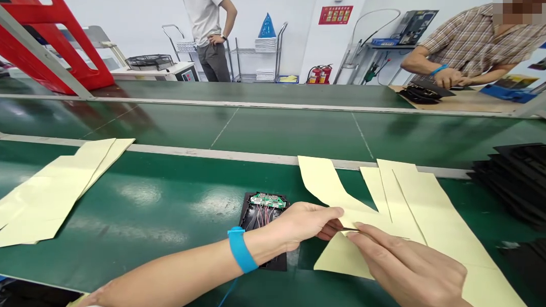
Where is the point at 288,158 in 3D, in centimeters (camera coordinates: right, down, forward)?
(4.5, 2.3, 48.8)

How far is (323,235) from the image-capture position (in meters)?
0.241

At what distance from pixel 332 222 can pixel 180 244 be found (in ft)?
0.963

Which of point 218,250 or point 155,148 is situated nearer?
point 218,250

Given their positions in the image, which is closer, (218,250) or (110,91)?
(218,250)

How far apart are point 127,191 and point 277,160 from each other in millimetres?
412

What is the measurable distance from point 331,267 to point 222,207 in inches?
9.63

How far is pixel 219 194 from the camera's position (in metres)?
0.379

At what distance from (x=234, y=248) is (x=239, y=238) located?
0.014 metres

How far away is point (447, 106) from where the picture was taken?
0.921 metres

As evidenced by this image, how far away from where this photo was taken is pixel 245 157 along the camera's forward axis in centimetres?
48.4

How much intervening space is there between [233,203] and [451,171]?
1.989 ft

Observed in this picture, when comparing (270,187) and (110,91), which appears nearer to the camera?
(270,187)

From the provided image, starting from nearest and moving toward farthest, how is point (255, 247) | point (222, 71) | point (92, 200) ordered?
point (255, 247) → point (92, 200) → point (222, 71)

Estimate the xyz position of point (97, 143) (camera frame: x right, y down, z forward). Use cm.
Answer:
(-62.0, -4.9, 51.7)

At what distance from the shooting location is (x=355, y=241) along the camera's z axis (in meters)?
0.188

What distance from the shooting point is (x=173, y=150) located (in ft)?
1.671

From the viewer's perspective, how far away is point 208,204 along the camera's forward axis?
1.165ft

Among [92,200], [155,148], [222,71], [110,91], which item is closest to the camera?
[92,200]

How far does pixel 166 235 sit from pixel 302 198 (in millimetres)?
310

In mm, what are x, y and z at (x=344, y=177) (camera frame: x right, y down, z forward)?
(189, 86, 449)

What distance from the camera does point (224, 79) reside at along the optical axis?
6.479 feet

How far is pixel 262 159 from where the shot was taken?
47.8 centimetres
